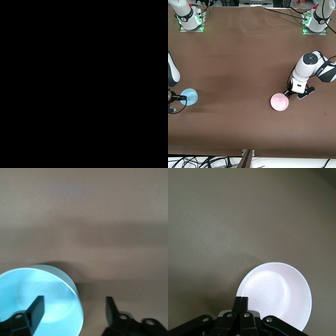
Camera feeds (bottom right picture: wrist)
Prompt: The pink bowl located at [276, 294] and the spot at pixel [194, 230]: distance?
Response: 17.7 cm.

Prompt: I need to know: is the spot at pixel [234, 192] over 40 cm from the camera?
Response: No.

Prompt: the depth at the pink bowl located at [276, 294]?
Response: 23.4 cm.

Prompt: distance camera the spot at pixel [194, 230]
Response: 22.1 cm.

Prompt: How far from the camera would you say the spot at pixel [229, 244] is?
Response: 23.4 cm.

Prompt: Which one is deeper in the image, the spot at pixel [187, 231] or the spot at pixel [265, 195]?
Response: The spot at pixel [265, 195].

